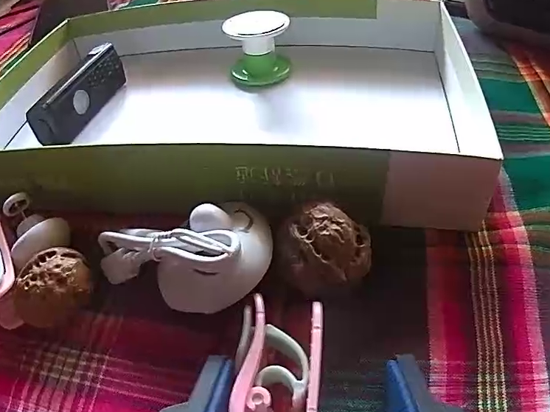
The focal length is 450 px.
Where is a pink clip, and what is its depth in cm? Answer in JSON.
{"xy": [249, 405], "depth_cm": 10.7}
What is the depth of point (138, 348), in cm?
13.6
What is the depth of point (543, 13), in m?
0.234
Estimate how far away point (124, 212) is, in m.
0.171
